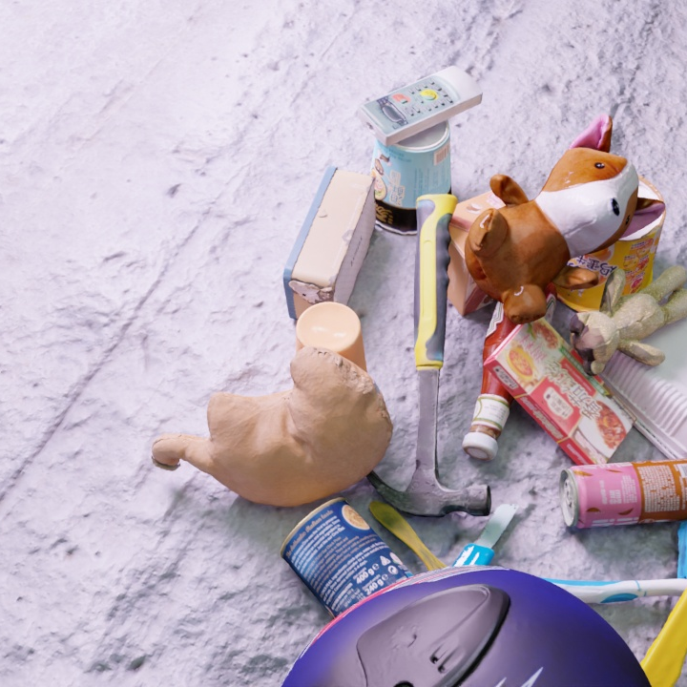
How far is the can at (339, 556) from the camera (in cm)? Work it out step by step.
Endpoints: (304, 517), (371, 594)
Actual span ≈ 8.7 cm
Span in pixels = sqrt((371 - 304)^2 + (594 - 517)^2) = 102 px
Focal length ≈ 880 px
Distance = focal length * actual span / span in pixels = 880 * 8.7 / 102 = 75.1 cm
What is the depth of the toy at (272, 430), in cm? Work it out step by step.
Endpoints: (165, 468), (360, 368)
Actual span ≈ 19.8 cm
Span in pixels = sqrt((360 - 165)^2 + (468 - 368)^2) = 219 px
Distance = focal length * actual span / span in pixels = 880 * 19.8 / 219 = 79.6 cm
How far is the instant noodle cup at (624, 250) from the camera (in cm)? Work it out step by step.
Endpoints: (663, 197), (570, 308)
Actual span ≈ 15.9 cm
Span in pixels = sqrt((663 - 570)^2 + (308 - 197)^2) = 145 px
Distance = focal length * actual span / span in pixels = 880 * 15.9 / 145 = 96.5 cm
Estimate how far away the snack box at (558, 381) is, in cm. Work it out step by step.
Endpoints: (507, 335), (615, 451)
Actual span ≈ 15.5 cm
Span in pixels = sqrt((615 - 507)^2 + (451 - 335)^2) = 158 px
Distance = focal length * actual span / span in pixels = 880 * 15.5 / 158 = 86.3 cm
